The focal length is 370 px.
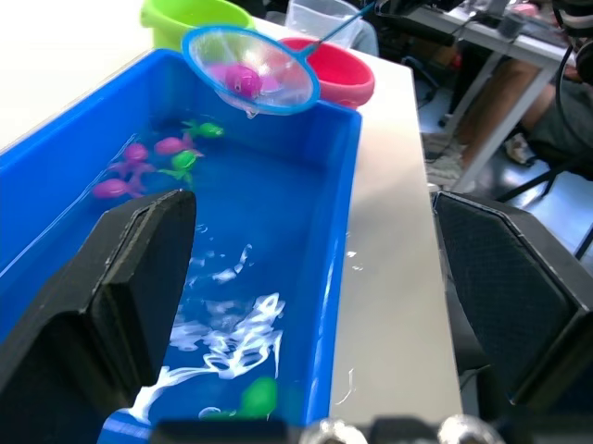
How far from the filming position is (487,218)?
76 millimetres

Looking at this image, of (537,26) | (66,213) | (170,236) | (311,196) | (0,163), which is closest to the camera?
(170,236)

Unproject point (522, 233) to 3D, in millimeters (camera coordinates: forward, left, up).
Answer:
(68, -43, -2)

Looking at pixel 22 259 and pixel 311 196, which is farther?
pixel 311 196

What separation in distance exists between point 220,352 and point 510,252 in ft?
0.560

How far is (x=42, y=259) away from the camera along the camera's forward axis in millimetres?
212

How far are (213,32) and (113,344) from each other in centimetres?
23.2

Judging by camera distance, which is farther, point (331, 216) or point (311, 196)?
point (311, 196)

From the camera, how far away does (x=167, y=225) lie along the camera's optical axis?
0.074 meters

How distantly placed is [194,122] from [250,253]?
142mm

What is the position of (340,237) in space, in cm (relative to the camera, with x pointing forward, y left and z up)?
(20.1, -2.4, -0.8)

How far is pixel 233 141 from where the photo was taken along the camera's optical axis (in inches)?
12.94

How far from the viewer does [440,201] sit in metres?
0.098

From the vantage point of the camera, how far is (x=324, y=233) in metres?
0.218

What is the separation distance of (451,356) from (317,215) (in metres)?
0.138

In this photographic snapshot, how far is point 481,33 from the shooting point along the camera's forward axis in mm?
978

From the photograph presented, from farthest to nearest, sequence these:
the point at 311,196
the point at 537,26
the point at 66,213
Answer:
1. the point at 537,26
2. the point at 311,196
3. the point at 66,213

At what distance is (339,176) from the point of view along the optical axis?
0.239 m

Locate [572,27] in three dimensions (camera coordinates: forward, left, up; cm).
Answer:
(33.2, -25.4, 18.0)

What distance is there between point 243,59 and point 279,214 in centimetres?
11.6

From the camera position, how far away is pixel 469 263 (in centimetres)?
8.4

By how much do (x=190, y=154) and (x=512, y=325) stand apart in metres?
0.272
